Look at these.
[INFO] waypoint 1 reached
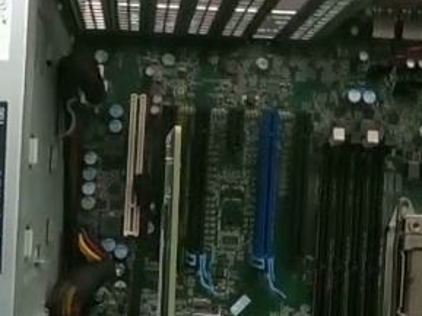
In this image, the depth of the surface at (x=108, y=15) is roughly 32.1 cm.
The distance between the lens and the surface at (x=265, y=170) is 36.0 cm.
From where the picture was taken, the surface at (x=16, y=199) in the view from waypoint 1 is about 20.7 cm away.
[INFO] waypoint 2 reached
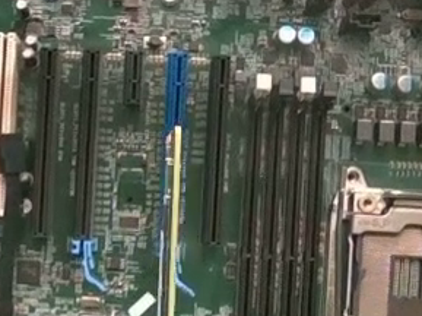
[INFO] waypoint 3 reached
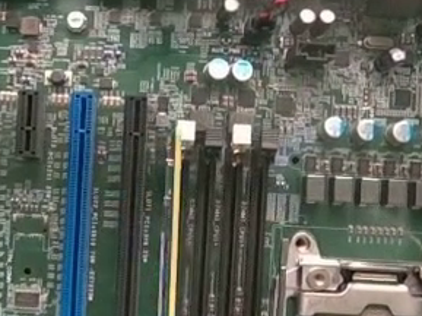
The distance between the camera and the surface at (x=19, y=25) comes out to 22.1 cm.
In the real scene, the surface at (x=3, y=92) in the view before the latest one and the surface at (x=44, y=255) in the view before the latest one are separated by 8.0 cm, point to point.
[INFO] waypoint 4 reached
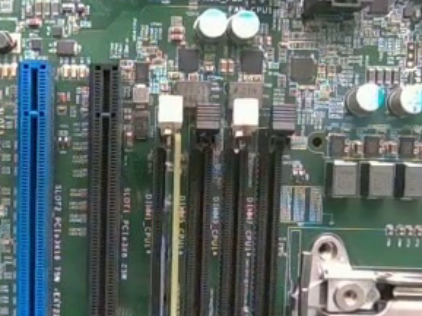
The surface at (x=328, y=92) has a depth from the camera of 17.9 cm.
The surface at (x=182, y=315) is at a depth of 17.1 cm.
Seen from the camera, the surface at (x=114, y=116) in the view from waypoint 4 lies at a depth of 16.4 cm.
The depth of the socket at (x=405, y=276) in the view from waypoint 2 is 28.9 cm.
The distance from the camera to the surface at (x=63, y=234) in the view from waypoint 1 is 34.6 cm.
